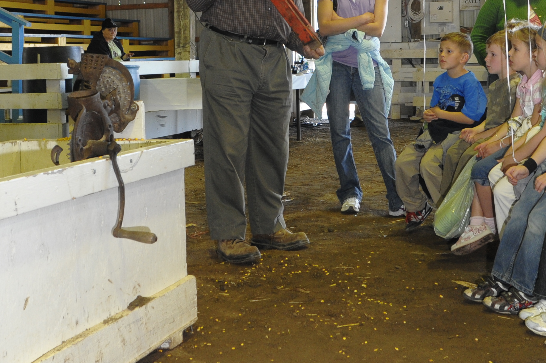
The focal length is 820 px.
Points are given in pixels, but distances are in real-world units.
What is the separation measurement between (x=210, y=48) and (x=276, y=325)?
53.0 inches

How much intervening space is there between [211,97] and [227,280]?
795 millimetres

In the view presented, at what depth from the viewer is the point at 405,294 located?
3127mm

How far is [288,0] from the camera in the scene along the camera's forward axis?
352cm

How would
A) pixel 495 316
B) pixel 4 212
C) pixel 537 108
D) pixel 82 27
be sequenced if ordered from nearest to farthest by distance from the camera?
pixel 4 212 → pixel 495 316 → pixel 537 108 → pixel 82 27

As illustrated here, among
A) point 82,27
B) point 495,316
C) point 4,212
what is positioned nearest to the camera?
point 4,212

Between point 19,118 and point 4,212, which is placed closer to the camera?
point 4,212

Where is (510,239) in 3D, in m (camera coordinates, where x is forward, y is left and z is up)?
(2.97, -0.84, -0.20)

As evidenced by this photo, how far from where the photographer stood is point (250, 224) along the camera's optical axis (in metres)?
3.90

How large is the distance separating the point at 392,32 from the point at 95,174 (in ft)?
40.1

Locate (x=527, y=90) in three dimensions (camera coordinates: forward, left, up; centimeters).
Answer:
(360, -112, 40)

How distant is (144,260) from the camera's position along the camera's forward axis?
7.89ft

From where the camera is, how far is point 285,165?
3.78 meters

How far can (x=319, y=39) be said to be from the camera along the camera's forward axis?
3.74m

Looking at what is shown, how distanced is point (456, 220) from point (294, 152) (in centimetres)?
409

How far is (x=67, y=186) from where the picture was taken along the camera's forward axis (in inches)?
77.9

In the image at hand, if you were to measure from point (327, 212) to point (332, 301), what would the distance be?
174cm

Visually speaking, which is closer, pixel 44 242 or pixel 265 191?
pixel 44 242

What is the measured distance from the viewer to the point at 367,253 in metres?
3.76

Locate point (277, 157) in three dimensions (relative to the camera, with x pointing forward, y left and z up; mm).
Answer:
(3766, -20, 111)

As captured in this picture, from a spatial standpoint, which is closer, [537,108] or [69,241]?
[69,241]

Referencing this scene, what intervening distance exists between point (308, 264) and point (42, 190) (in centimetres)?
185

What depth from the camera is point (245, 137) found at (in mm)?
3576
